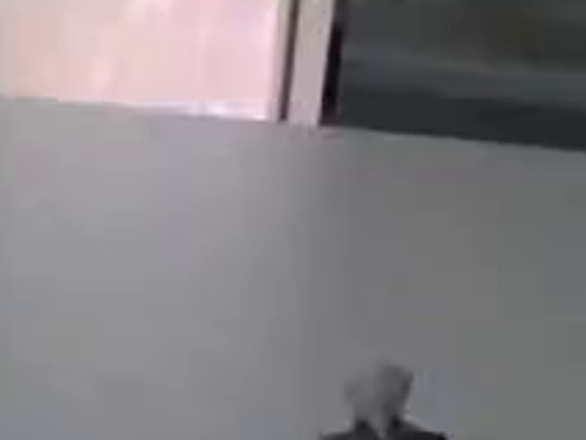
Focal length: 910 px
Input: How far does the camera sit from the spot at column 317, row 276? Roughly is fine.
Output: About 41 centimetres
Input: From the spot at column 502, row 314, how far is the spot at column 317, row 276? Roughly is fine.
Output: About 8 centimetres
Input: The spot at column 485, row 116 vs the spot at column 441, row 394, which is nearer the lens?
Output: The spot at column 441, row 394
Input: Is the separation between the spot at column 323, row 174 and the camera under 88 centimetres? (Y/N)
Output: Y
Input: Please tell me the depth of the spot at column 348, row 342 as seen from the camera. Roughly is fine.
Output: About 36 centimetres
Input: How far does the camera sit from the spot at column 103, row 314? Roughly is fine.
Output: About 36 centimetres
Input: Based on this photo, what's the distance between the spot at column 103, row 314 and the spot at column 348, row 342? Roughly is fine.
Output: About 10 centimetres
